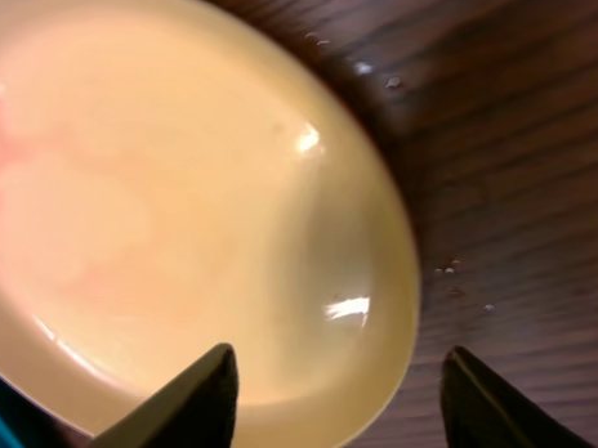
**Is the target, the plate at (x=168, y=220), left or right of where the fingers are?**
Easy: left.

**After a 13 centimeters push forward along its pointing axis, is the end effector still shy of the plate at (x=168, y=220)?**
No

